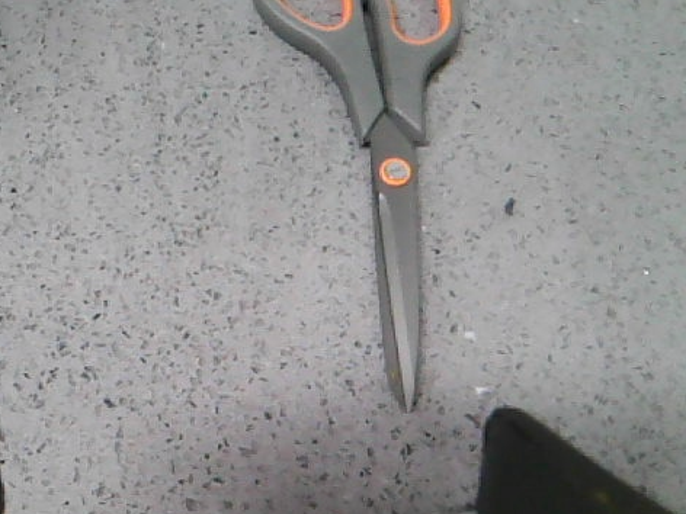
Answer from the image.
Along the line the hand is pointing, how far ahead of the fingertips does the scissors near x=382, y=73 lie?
171mm along the approach axis.

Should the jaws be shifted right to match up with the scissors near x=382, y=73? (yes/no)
Yes.

